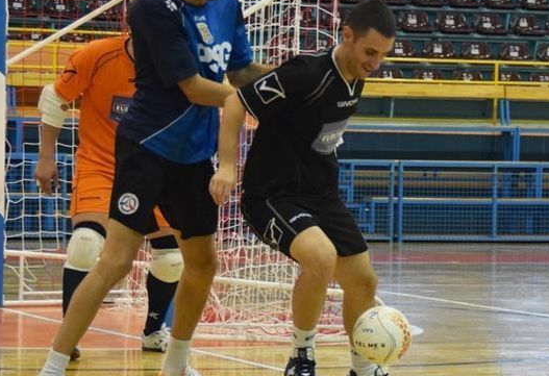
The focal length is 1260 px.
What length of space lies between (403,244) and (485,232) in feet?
5.35

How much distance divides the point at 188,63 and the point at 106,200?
212 cm

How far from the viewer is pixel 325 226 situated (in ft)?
16.3

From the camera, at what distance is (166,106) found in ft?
15.9

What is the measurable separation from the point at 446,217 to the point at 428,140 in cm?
138

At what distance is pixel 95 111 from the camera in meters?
6.90

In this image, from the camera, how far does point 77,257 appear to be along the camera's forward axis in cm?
655

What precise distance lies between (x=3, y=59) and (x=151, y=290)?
2.61m

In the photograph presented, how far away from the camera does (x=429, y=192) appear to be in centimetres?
1849

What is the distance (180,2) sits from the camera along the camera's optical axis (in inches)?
190

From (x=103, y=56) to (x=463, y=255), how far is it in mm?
9452

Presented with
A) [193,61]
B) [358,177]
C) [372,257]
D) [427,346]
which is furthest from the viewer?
[358,177]

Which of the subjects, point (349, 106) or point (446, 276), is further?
point (446, 276)

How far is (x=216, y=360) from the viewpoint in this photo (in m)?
6.29

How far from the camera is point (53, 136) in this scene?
21.7 feet

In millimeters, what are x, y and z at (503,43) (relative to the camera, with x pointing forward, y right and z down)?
(22523, 4119, -2602)

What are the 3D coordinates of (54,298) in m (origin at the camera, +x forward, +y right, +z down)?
(9.41, -1.64, 0.82)

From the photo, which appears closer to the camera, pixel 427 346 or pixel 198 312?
pixel 198 312

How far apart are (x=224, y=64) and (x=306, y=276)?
920mm

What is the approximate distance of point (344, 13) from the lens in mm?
21506

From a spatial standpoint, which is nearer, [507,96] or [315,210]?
[315,210]

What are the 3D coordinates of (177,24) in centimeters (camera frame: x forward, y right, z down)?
(475, -37, -62)

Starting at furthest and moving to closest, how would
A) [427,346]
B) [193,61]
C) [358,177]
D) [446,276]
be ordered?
[358,177] > [446,276] > [427,346] > [193,61]
